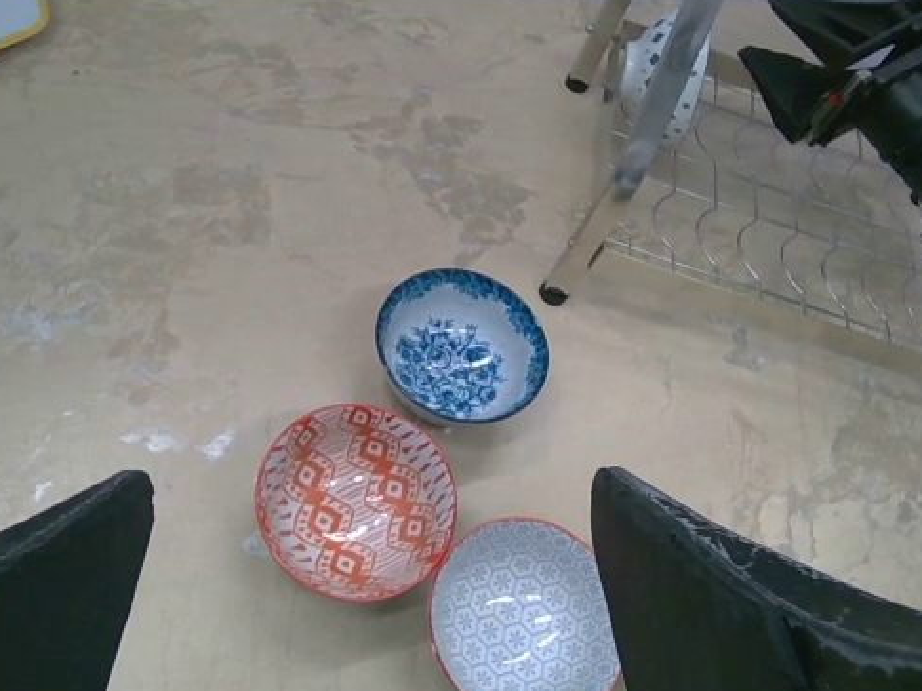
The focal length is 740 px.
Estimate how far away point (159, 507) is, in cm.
45.6
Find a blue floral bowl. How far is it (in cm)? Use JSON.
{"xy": [463, 353], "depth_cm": 54.3}
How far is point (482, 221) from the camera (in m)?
0.62
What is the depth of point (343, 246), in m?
0.58
